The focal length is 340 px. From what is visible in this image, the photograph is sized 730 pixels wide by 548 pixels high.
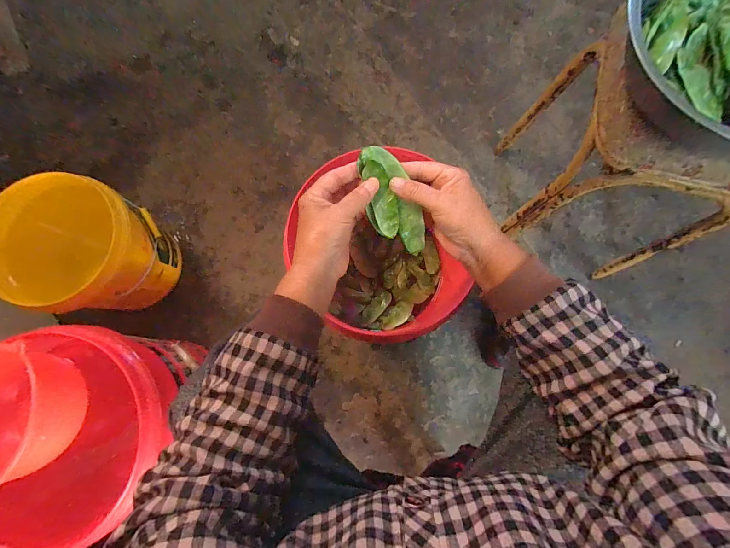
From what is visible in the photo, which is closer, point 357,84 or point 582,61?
point 582,61

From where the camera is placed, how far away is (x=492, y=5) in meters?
0.963

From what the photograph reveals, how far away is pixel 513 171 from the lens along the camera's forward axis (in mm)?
920

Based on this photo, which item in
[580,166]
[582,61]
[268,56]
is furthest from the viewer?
[268,56]

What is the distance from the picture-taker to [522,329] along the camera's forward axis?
32.6 centimetres

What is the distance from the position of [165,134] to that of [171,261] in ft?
1.214

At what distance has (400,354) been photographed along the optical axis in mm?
837

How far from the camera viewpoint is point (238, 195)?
90.4 cm

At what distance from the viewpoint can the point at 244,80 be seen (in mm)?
953

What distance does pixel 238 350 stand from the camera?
30.6cm

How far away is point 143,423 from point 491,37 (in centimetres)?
123.0

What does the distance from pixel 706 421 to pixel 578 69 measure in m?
0.578

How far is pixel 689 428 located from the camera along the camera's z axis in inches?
9.77

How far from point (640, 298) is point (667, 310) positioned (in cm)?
6.3

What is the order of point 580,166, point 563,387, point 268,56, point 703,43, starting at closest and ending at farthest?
1. point 563,387
2. point 703,43
3. point 580,166
4. point 268,56

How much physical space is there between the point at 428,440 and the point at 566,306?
608 millimetres

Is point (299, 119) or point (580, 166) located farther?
point (299, 119)

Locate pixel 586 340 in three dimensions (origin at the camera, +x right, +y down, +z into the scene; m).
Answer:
(0.200, 0.059, 0.305)

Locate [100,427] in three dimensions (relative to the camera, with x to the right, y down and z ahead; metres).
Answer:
(-0.423, 0.245, 0.541)

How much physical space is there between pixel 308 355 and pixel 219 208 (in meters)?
0.704

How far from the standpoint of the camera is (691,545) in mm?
184

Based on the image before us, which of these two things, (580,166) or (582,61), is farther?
(582,61)

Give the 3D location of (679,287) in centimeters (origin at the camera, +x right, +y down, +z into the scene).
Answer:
(78.3, 3.4, 84.2)
